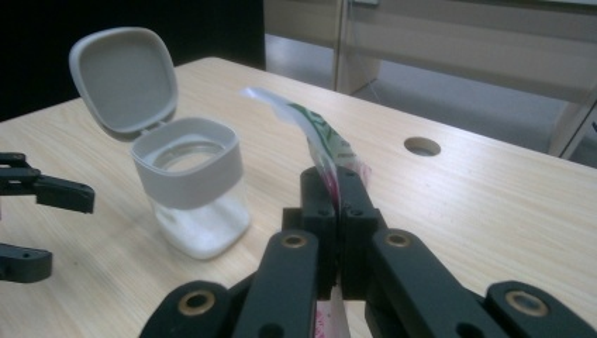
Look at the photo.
How much depth separates the point at (530,245) from the point at (486,102)?
180.7 cm.

Tell me the distance between the camera and the point at (207,176).
22.8 cm.

Which of these is closer to the viewer: the point at (569,200) or the flipped-up lid seen at (123,78)?
The flipped-up lid seen at (123,78).

Straight-line distance, the point at (569,200) to the flipped-up lid seen at (123,78)?
46.8 cm.

How much distance separates the camera from the point at (142,226)?
31.3 cm.

Estimate, in the real 3D scene, the distance from the point at (225,86) to the point at (142,226).
35.9 cm.

